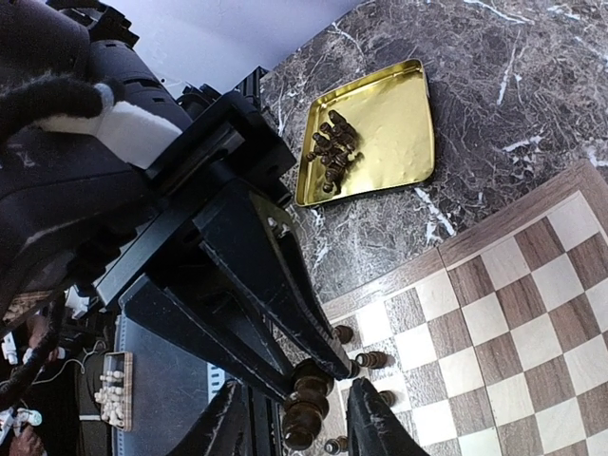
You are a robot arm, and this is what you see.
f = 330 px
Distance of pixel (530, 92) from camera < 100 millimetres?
no
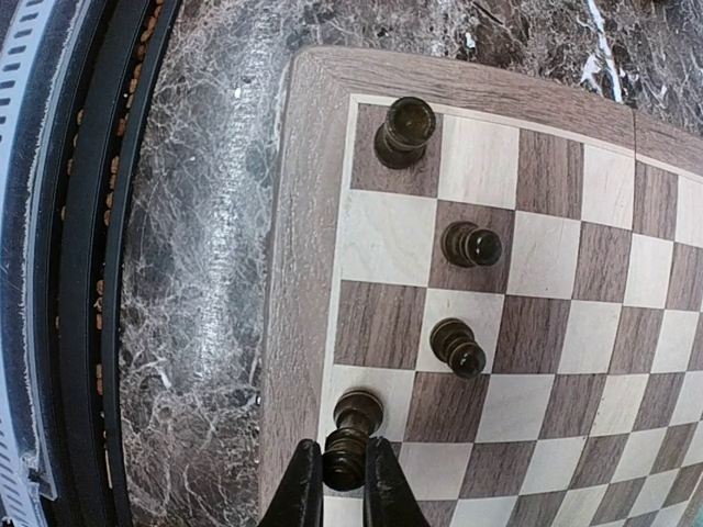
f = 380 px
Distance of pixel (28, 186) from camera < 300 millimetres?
yes
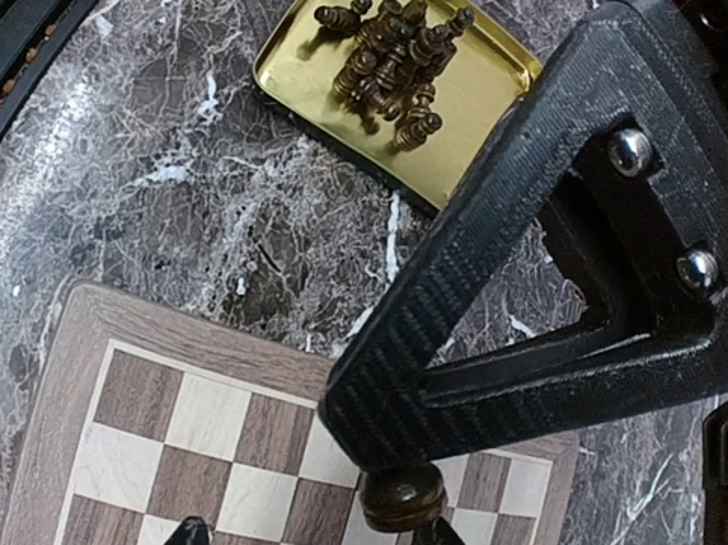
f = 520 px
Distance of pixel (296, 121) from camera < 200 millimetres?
no
